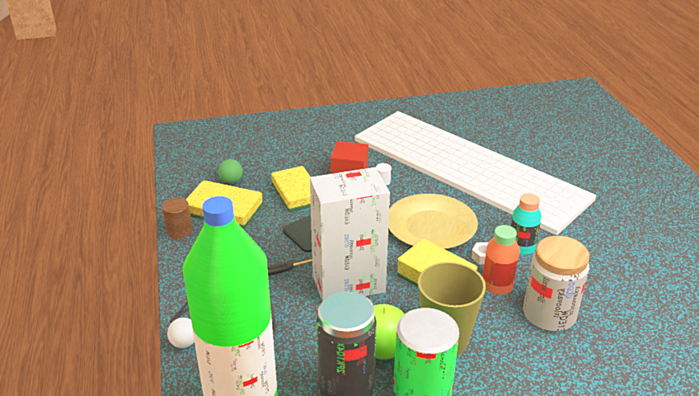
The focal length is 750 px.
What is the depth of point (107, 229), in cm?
256.4
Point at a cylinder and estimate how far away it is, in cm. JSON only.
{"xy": [384, 172], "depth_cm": 131.0}
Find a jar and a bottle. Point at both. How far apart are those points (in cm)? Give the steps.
Jar: at (556, 283), depth: about 98.3 cm
Bottle: at (527, 222), depth: about 113.7 cm
Gap across the image: about 7.5 cm
Depth gap = 113.7 - 98.3 = 15.4 cm
Straight-line distance = sqrt(gap across the image^2 + depth gap^2) = sqrt(7.5^2 + 15.4^2) = 17.1 cm
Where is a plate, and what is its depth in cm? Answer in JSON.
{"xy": [432, 220], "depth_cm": 123.6}
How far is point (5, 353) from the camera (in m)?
2.107
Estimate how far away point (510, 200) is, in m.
1.260
